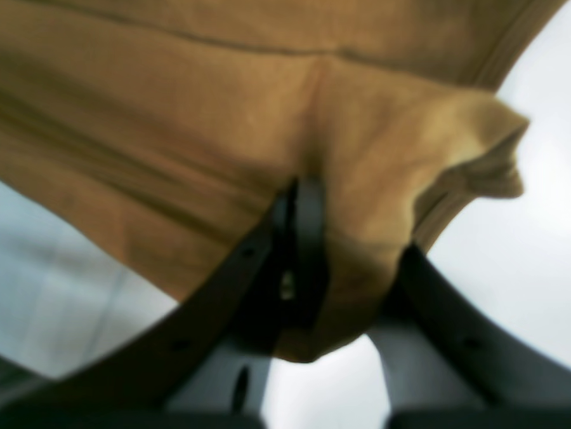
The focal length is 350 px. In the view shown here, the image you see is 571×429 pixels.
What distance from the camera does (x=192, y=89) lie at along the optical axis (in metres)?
0.144

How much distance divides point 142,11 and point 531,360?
0.172 m

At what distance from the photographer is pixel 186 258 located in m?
0.155

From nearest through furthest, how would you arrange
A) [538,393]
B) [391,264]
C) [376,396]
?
1. [538,393]
2. [391,264]
3. [376,396]

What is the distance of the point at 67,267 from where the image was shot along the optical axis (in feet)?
0.720

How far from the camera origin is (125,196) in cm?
15.9

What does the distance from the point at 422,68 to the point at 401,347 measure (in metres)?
0.099

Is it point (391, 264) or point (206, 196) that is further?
point (206, 196)

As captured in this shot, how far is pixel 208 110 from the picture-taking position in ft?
0.469

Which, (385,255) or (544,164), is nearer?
(385,255)

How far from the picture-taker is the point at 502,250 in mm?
145

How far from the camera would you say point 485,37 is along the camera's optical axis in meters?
0.118

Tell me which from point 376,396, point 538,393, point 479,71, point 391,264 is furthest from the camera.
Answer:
point 376,396

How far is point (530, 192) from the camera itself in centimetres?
13.8

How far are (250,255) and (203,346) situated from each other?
0.104 feet

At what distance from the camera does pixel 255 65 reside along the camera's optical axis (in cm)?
13.8

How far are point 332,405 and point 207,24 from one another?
0.190 m

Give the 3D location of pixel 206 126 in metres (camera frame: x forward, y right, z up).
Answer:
(0.143, -0.031, 0.035)

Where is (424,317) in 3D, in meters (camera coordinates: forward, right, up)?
(0.063, 0.026, -0.019)

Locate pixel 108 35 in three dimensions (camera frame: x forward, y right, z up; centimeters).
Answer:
(15.1, -7.1, 7.2)

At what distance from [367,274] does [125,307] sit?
17.4 cm

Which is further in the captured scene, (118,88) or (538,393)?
(118,88)

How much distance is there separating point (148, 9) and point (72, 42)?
0.035 m
